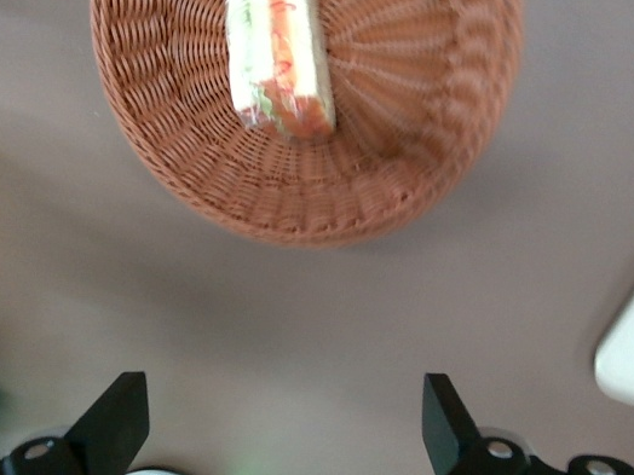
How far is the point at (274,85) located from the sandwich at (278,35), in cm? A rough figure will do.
3 centimeters
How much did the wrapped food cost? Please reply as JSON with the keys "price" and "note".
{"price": null, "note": "The photo shows no price, so I can't tell what it cost."}
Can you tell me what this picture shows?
A wrapped sandwich lies in a brown woven basket on a plain grey surface, with the black fingers of a gripper at the bottom and part of a white object at the right edge.
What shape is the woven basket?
Round or oval, with curved sides
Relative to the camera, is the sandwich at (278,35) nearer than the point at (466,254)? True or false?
true
